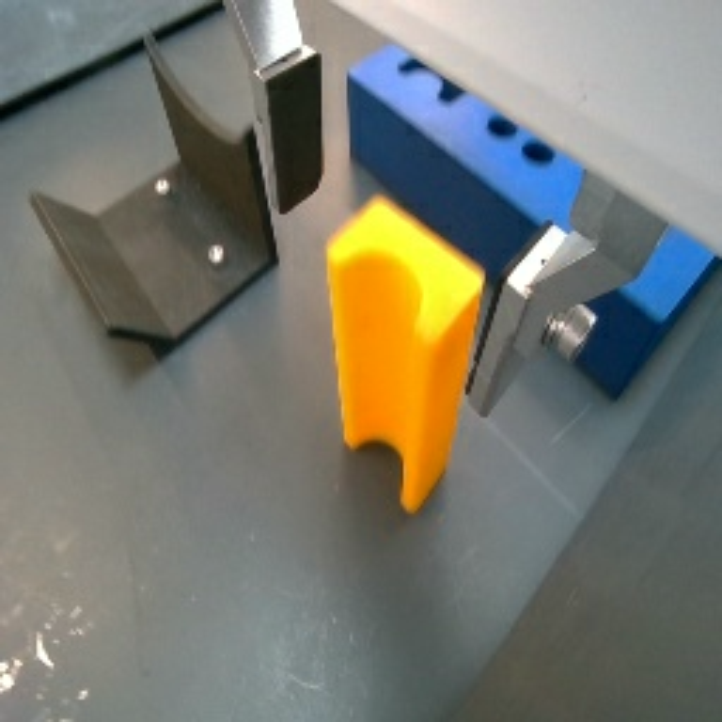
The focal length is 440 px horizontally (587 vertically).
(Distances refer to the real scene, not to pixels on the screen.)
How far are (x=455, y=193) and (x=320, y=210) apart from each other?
0.10 metres

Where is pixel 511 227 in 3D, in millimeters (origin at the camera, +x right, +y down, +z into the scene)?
(88, -57, 243)

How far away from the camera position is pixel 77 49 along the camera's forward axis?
1.351 feet

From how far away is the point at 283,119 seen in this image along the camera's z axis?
133 mm

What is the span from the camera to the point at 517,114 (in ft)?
0.24

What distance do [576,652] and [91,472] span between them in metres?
0.23

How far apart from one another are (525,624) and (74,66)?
0.50 metres

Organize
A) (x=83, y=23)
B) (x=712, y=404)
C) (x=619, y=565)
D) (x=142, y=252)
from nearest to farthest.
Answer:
(x=619, y=565) < (x=712, y=404) < (x=142, y=252) < (x=83, y=23)

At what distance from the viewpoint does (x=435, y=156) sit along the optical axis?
26.9cm

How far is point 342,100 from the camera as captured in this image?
1.252 ft

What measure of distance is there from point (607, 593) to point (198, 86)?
42.5 centimetres

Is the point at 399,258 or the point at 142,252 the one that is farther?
the point at 142,252

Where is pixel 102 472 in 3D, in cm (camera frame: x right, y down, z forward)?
(-13.1, 4.3, 23.0)

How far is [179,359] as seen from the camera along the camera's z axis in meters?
0.26

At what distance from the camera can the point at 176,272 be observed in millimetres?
285

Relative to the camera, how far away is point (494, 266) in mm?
266

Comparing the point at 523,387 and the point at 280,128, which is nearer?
the point at 280,128

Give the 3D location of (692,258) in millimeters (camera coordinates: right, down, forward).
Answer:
(164, -38, 211)

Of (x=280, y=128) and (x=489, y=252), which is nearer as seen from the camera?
(x=280, y=128)

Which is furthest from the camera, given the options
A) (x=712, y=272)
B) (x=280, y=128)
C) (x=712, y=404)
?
(x=712, y=272)

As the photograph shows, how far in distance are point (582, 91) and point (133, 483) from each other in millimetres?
232

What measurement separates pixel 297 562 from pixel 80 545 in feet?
0.35

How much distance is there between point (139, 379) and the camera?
0.26 meters
